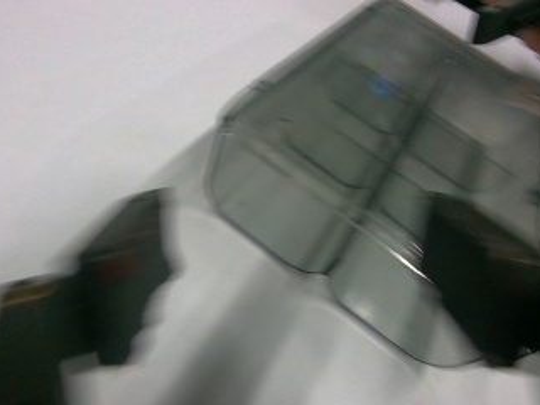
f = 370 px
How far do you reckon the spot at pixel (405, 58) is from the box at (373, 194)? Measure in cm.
Around 12 centimeters.

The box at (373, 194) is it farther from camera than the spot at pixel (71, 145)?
Yes.

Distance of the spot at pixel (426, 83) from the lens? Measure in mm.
Around 252 millimeters.

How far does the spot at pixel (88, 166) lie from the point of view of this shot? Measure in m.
Around 0.15 meters.

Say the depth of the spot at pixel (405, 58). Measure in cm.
Around 25 centimeters.

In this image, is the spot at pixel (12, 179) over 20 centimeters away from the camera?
No.

